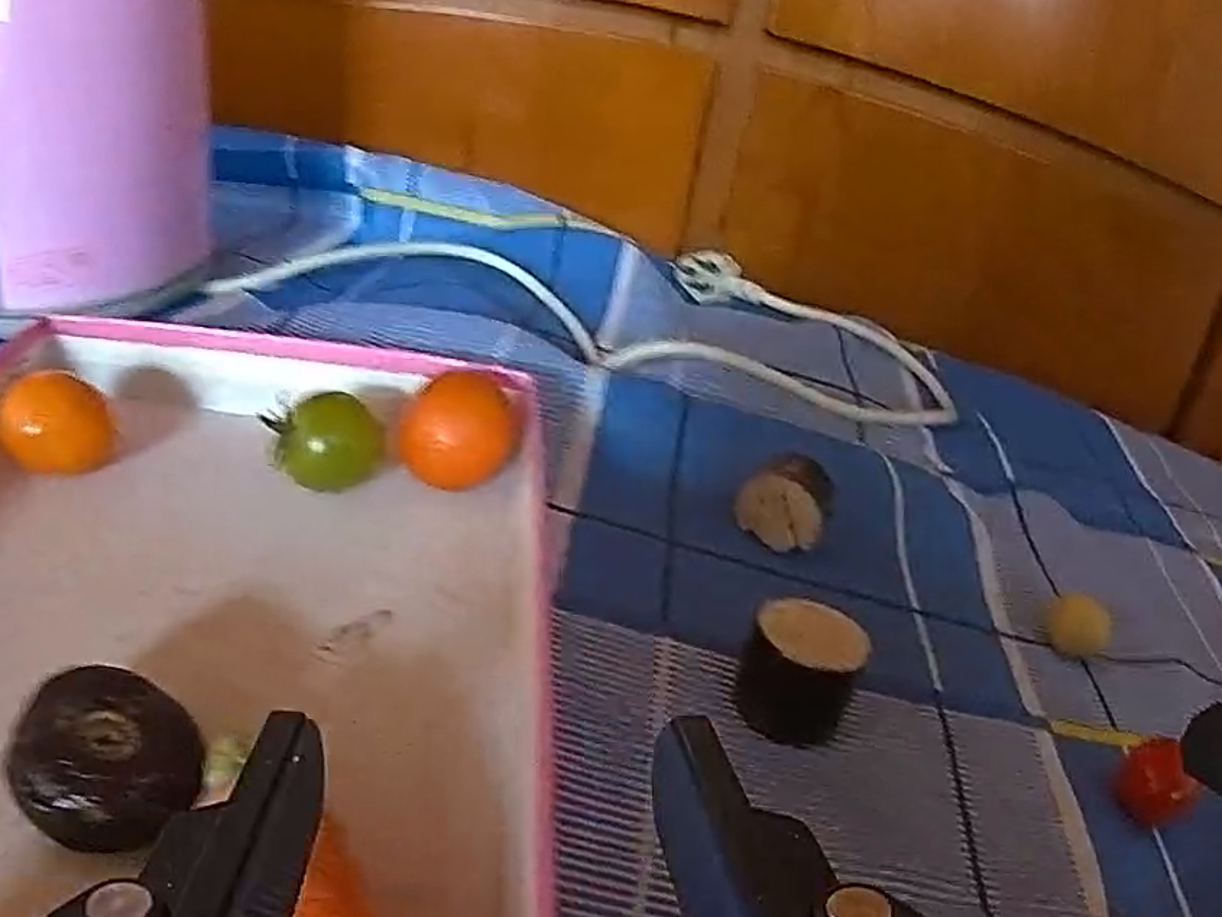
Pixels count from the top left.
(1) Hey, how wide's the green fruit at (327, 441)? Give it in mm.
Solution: 32 mm
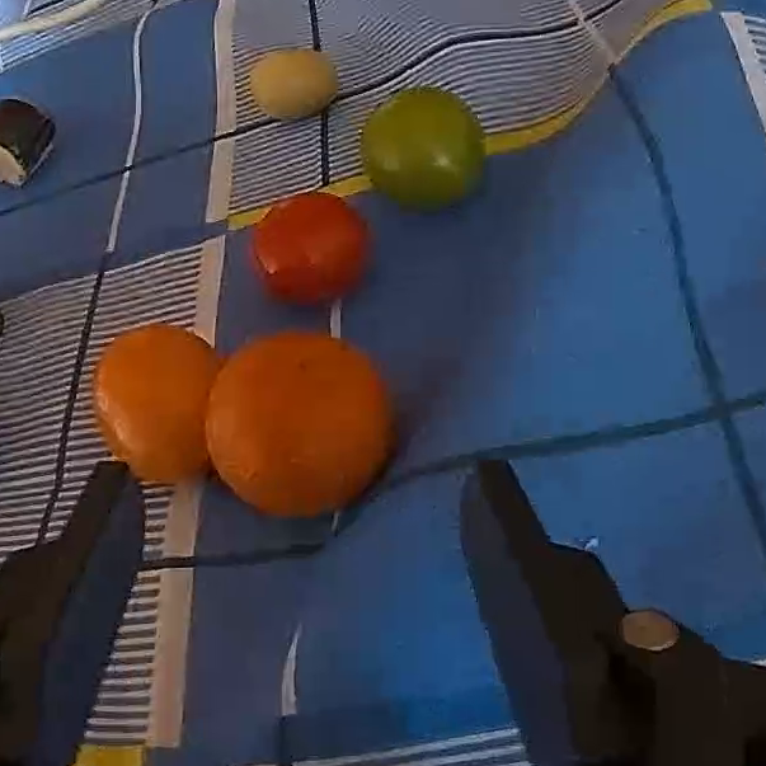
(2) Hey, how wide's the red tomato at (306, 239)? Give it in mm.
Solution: 29 mm
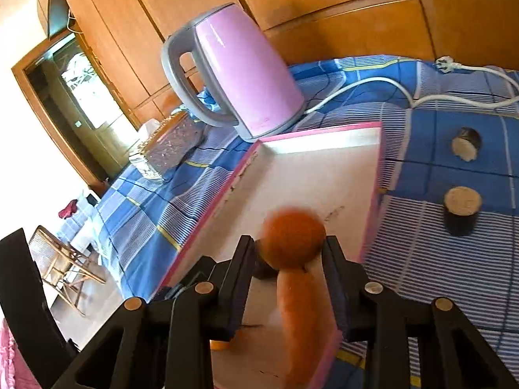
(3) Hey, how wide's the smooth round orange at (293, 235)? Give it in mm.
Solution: 31 mm
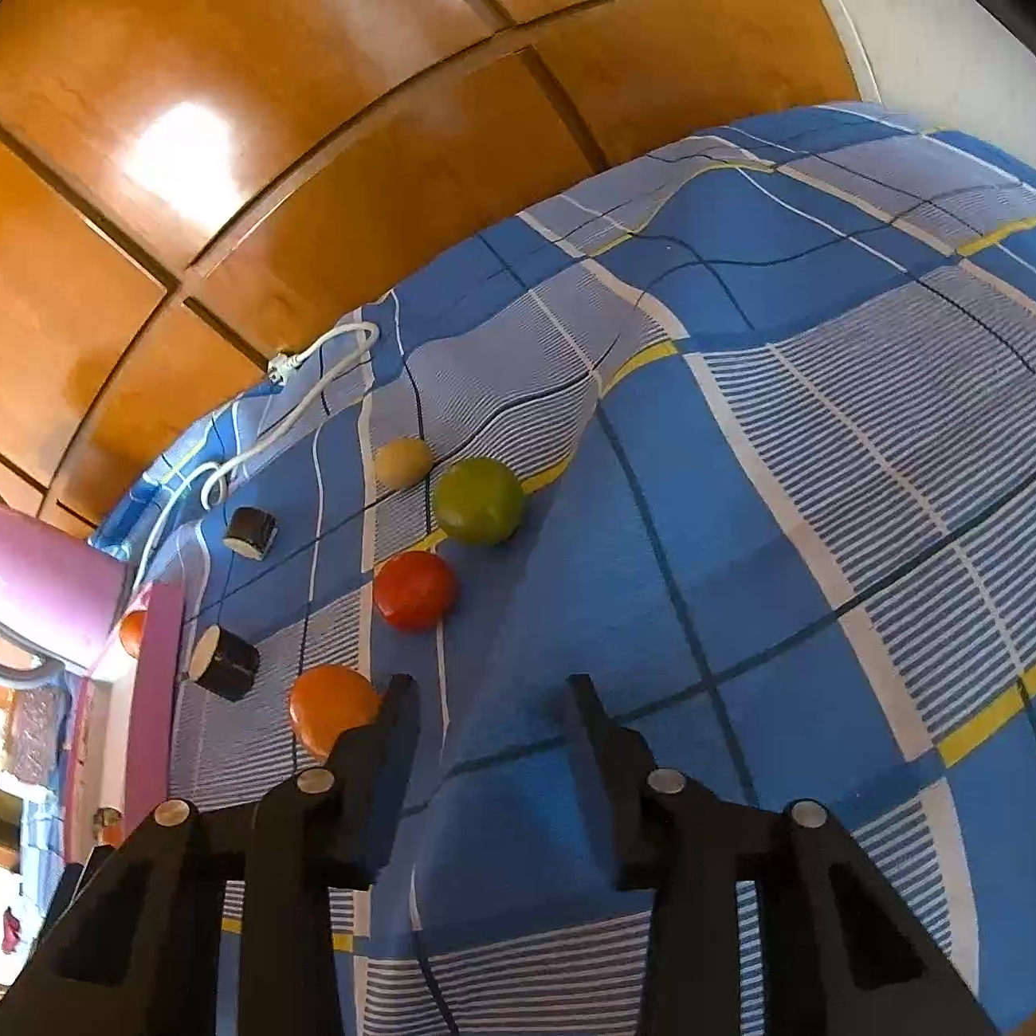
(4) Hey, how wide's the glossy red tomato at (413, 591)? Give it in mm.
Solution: 28 mm
